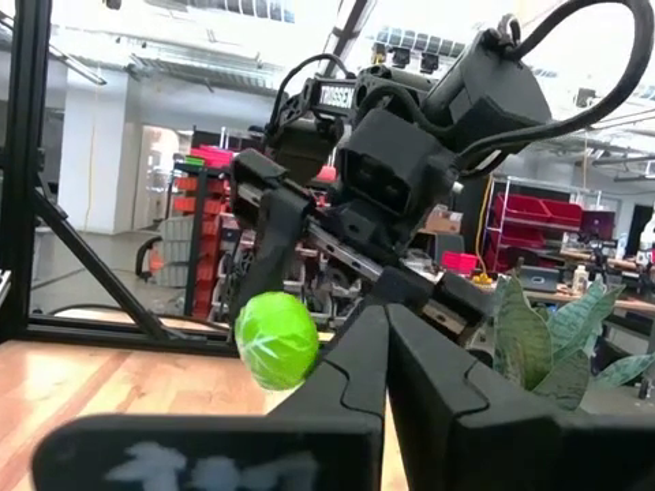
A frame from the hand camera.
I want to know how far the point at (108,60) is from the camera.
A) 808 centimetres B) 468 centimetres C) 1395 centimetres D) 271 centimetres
B) 468 centimetres
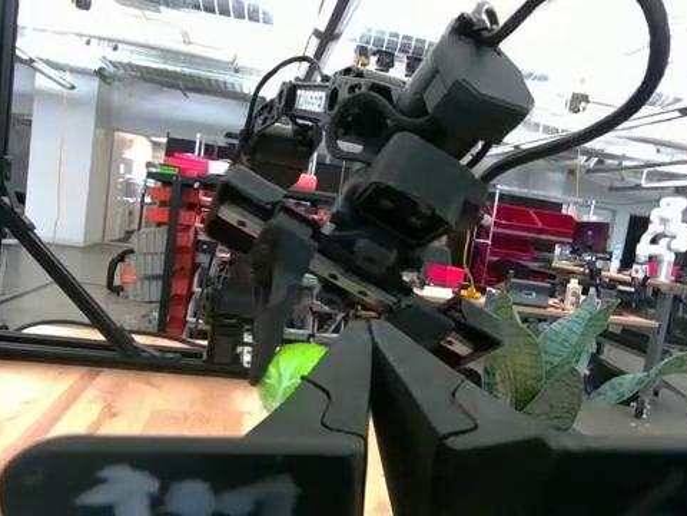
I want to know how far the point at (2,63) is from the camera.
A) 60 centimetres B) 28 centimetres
A) 60 centimetres
